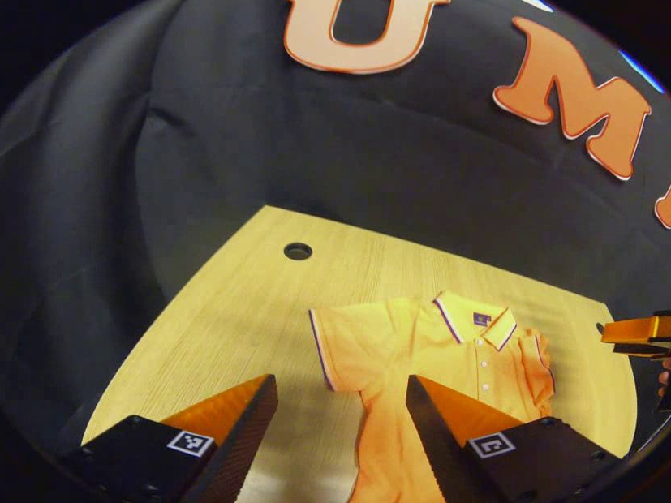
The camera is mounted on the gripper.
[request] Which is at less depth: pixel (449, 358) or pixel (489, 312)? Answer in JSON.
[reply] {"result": "pixel (449, 358)"}
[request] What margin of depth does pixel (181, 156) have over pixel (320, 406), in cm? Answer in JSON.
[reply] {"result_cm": 18.7}
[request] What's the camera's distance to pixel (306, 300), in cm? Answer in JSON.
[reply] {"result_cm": 41.1}
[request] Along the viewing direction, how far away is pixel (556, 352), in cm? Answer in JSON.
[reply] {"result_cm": 34.2}
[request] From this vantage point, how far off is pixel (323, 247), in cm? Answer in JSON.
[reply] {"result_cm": 53.4}
